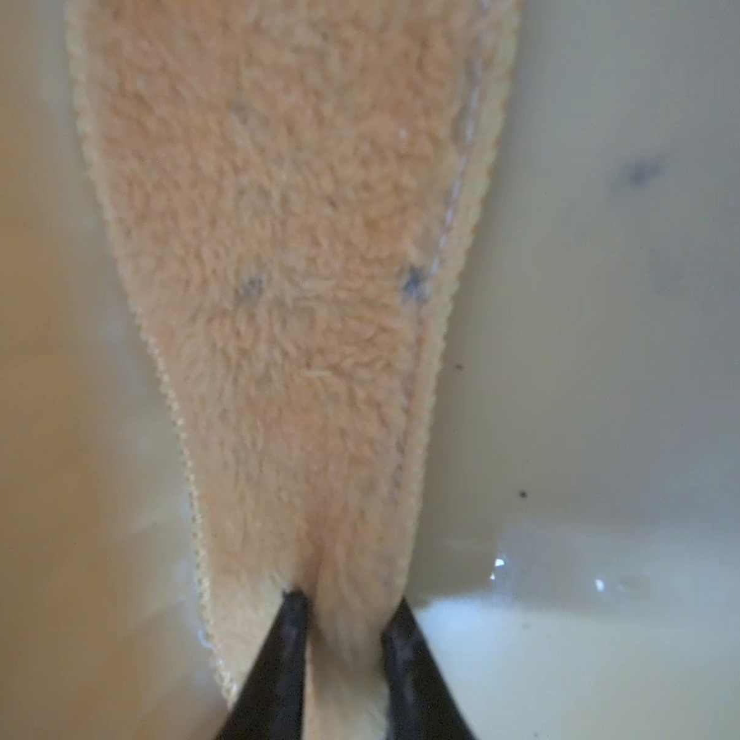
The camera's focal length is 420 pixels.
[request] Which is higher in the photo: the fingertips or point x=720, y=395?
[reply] Point x=720, y=395.
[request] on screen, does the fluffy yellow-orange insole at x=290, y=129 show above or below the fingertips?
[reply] Above.
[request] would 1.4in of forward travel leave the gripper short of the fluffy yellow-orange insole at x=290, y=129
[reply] No.
